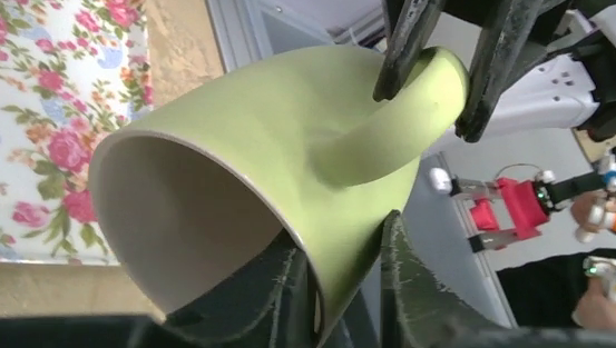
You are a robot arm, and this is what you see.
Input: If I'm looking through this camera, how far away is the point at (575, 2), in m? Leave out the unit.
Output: 0.156
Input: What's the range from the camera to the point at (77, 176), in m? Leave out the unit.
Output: 0.347
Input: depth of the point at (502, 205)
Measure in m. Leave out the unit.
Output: 1.068
